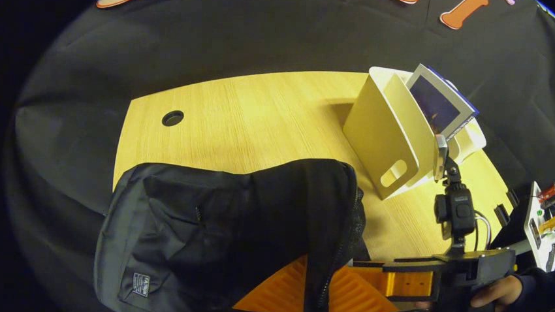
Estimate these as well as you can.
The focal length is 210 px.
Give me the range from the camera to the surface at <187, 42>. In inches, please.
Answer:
It's 15.4 in away.
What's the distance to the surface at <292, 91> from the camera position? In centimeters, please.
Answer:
That's 54.8 cm.
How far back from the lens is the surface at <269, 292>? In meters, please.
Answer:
0.087 m or so.
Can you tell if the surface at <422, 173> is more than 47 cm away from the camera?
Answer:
No.
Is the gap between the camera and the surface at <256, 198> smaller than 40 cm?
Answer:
Yes.
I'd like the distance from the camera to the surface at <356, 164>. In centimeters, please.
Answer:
It's 42.7 cm away.
